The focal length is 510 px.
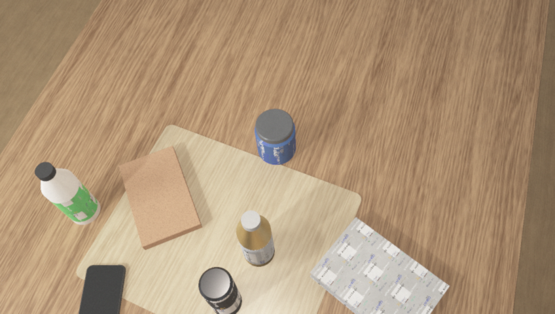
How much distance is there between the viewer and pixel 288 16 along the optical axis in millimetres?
1192

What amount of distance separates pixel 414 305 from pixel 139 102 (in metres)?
0.69

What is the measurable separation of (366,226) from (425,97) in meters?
0.33

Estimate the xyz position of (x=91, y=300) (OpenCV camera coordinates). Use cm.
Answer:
(-32.8, 25.3, 89.0)

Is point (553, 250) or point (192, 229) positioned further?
point (553, 250)

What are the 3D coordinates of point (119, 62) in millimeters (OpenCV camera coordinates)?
(-360, -216, 1152)

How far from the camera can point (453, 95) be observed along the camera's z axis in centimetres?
106.5

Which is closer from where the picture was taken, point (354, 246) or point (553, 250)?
point (354, 246)

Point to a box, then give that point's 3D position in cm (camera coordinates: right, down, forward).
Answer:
(159, 197), at (-22.5, 7.8, 96.3)

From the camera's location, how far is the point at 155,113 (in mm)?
1081

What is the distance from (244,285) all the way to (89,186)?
0.37 meters

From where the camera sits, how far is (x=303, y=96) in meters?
1.08

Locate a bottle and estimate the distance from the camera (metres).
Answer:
[255,239], 0.801 metres

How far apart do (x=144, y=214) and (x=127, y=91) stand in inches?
12.20

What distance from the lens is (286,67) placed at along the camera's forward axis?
1122 millimetres

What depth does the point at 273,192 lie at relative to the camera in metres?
0.98

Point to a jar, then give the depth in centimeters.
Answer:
(275, 137), 92.4 centimeters

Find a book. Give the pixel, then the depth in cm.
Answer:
[376, 275], 86.7 cm

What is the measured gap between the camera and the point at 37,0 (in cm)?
250.0

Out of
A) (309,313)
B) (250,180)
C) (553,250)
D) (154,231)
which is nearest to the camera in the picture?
(309,313)

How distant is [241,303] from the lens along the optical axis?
877 mm
